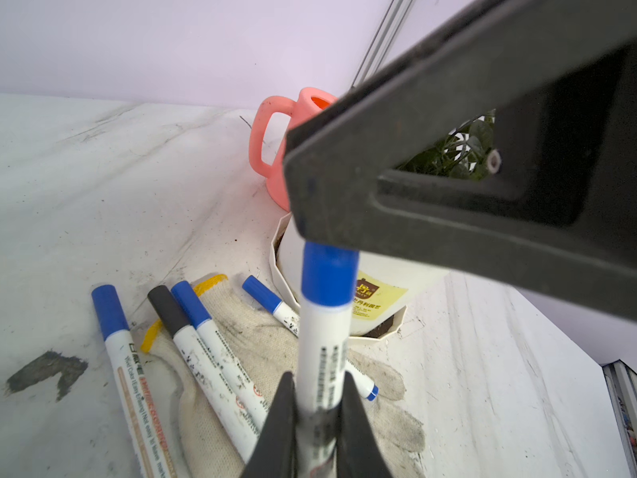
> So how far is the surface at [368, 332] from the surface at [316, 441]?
~8.4 inches
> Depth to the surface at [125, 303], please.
~7.6 inches
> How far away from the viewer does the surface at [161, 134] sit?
~12.8 inches
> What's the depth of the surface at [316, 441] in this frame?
~2.6 inches
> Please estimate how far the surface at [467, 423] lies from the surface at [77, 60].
~20.6 inches
